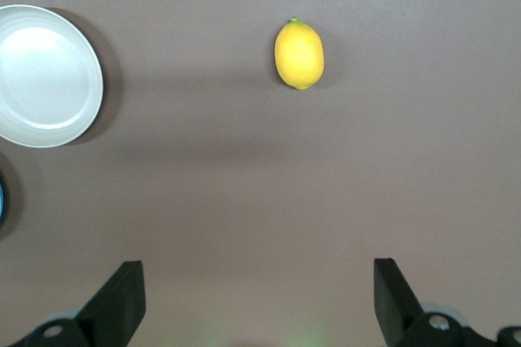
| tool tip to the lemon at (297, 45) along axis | 0.34 m |
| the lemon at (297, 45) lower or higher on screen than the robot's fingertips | higher |
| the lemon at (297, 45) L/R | right |
